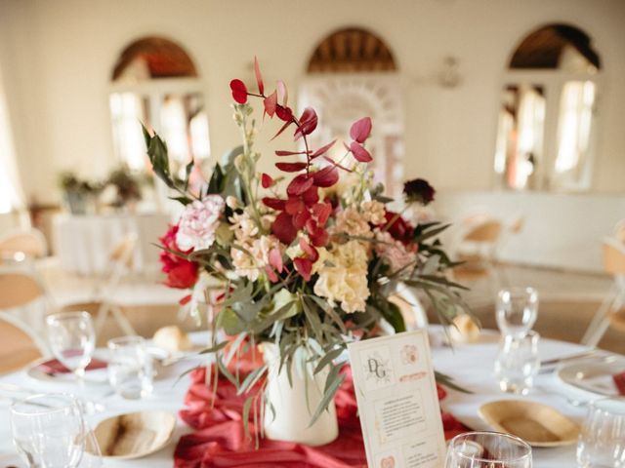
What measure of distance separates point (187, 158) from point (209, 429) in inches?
259

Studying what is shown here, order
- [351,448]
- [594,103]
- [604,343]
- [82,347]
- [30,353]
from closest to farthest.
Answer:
[351,448]
[82,347]
[30,353]
[604,343]
[594,103]

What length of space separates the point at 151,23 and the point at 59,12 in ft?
3.89

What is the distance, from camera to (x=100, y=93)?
21.5 ft

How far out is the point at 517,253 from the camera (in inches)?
239

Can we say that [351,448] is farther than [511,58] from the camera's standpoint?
No

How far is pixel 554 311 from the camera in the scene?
4.19 metres

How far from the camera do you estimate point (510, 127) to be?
20.8 ft

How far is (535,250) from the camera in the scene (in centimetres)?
597

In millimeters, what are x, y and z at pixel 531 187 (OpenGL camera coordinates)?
(2861, 605, -6348)

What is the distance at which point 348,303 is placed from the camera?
77 cm

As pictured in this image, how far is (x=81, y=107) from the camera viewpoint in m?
6.56

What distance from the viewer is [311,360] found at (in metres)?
0.82

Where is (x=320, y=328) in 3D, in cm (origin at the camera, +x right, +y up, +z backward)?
(1, -15, -78)

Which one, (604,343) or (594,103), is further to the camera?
(594,103)

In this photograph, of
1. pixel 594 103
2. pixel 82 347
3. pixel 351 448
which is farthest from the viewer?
pixel 594 103

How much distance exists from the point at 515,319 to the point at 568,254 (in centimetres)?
511

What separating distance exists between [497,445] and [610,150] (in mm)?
6446

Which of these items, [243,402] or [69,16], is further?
[69,16]

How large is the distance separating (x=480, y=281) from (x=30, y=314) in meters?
4.29

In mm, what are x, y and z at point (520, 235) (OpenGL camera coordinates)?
(2581, -18, -6020)

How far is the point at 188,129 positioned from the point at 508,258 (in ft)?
15.2

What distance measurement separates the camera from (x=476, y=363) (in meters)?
1.34
